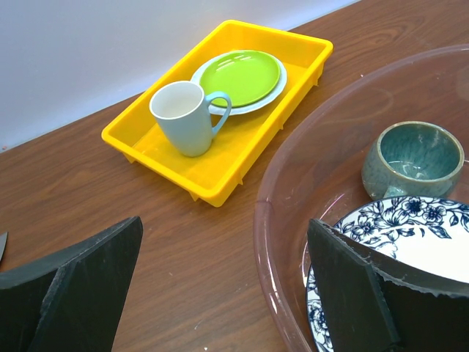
Prompt: In the picture, do the jaws of the gripper sit to the left or to the right of the lime-green plate @ (246, 75)?
a: right
b: left
Response: b

Prompt: Horizontally in the image, which side of the gripper is the yellow tray @ (210, 176) on?
a: left
b: right
Response: a

Prompt: Can you confirm whether the gripper is to the right of the dark teal mug?
a: No
b: Yes
Response: a

Prompt: Determine whether the lime-green plate @ (246, 75) is down or up from the dark teal mug in the image.
a: up
b: down
Response: a

Prompt: Should the yellow tray @ (210, 176) go down or up in the frame in order to reach the lime-green plate @ (246, 75)?
a: down
b: up
Response: b

